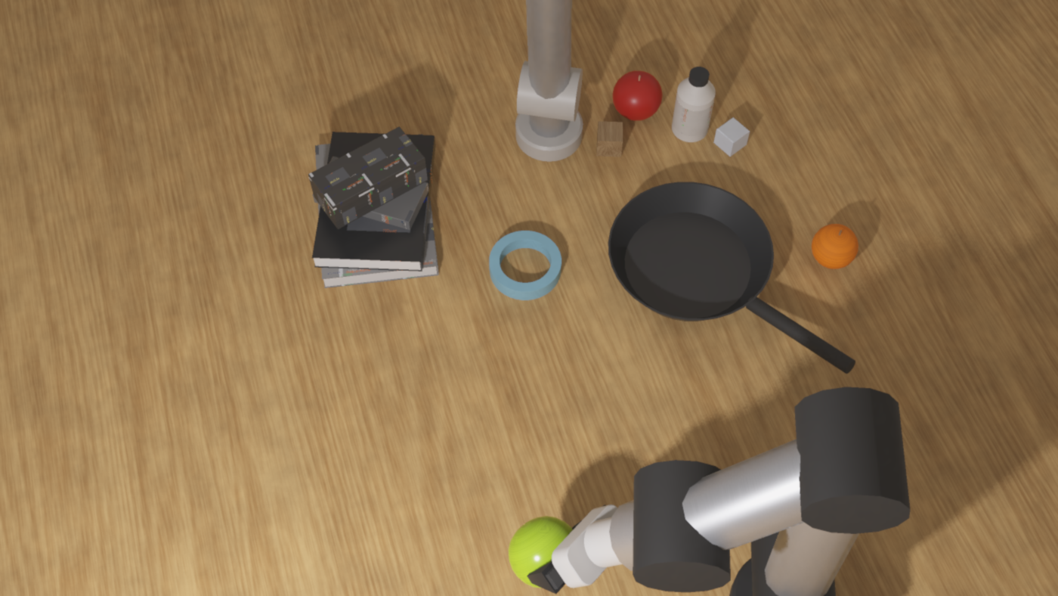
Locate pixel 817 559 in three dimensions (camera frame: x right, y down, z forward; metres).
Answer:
(0.301, 0.273, 1.265)

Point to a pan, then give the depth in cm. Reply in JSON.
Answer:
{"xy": [701, 259], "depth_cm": 179.5}

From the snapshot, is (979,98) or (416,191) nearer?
(416,191)

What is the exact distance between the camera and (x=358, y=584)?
1.55 metres

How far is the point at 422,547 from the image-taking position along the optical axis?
157.3 centimetres

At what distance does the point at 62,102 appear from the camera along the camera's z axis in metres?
1.96

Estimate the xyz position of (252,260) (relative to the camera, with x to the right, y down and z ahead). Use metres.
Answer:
(-0.411, -0.056, 1.799)

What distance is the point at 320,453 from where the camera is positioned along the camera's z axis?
1641 mm

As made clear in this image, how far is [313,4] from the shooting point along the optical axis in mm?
2064

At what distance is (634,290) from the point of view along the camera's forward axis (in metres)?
1.77

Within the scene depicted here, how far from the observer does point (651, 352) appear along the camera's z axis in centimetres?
172.0

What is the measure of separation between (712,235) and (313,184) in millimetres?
593

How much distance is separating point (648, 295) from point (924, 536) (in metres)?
0.50

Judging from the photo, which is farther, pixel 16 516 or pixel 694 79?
pixel 694 79

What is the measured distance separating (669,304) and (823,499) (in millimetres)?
697

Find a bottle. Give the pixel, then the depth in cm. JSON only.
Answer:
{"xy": [694, 106], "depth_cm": 183.8}

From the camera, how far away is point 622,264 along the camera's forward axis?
178.2 cm

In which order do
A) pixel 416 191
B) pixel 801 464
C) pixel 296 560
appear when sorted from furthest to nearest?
pixel 416 191 > pixel 296 560 > pixel 801 464

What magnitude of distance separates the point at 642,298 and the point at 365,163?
0.44 m
